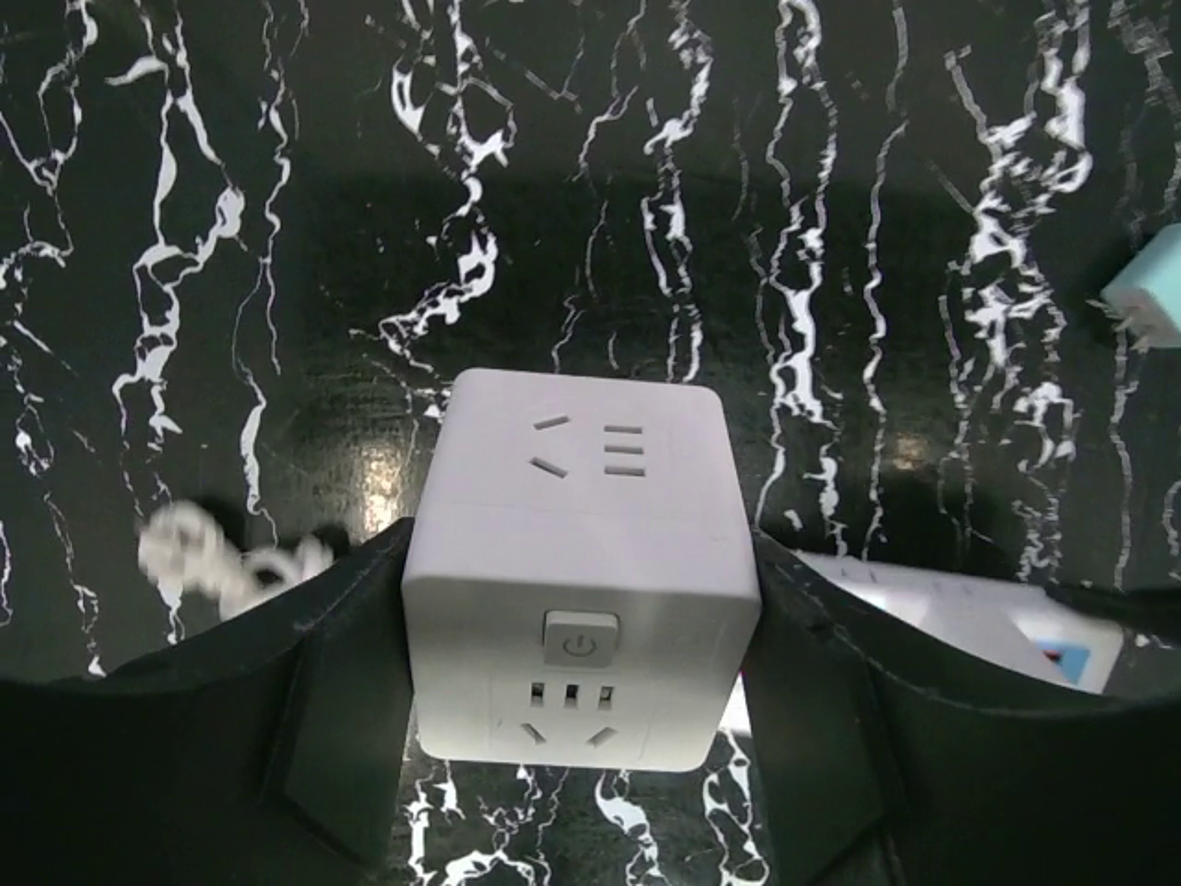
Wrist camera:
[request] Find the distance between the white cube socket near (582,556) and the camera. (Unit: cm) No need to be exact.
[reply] 12 centimetres.
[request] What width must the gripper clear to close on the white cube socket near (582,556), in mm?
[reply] 56 millimetres.
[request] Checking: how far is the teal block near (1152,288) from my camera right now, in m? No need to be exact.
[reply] 0.33 metres.
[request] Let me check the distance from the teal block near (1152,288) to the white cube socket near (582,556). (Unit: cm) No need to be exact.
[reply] 35 centimetres.
